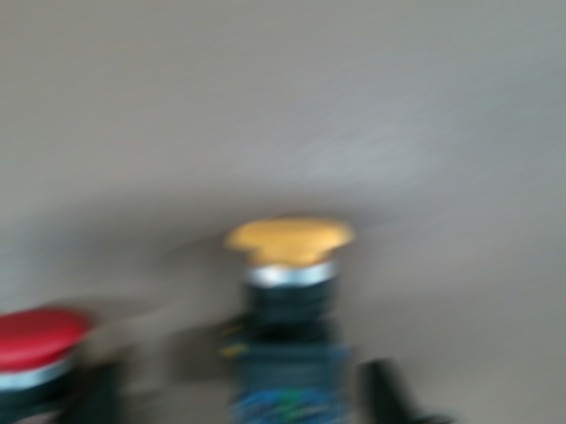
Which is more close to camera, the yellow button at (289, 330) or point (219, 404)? the yellow button at (289, 330)
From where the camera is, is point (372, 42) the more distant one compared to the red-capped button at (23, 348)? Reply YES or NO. YES
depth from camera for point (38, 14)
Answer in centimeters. ~16.3 cm
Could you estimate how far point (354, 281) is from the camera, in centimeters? ~16.8 cm
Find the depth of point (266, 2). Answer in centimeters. ~16.4 cm
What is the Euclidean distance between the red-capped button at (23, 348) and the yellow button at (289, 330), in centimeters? ~9.1 cm
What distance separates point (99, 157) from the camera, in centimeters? ~16.5 cm
